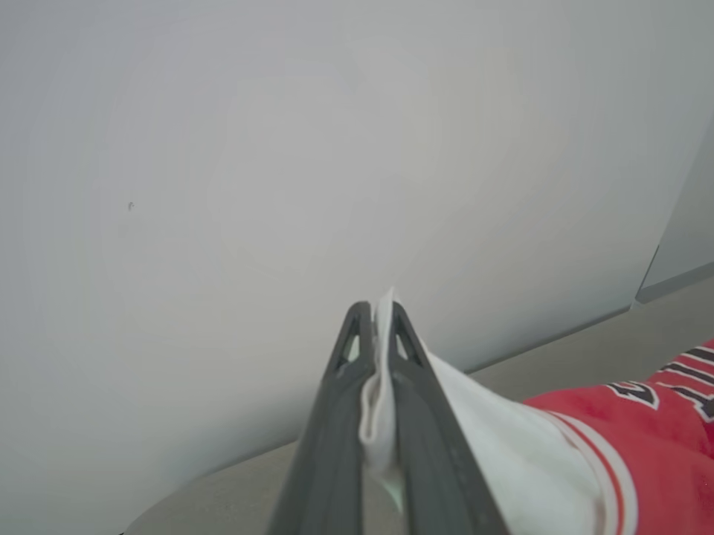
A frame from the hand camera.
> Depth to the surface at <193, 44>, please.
About 30.1 centimeters.
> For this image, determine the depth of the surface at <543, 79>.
It's 39.6 centimeters away.
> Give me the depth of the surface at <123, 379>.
49.4 centimeters from the camera.
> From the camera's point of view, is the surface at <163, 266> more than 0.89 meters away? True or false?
False.
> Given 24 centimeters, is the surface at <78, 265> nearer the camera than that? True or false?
False.
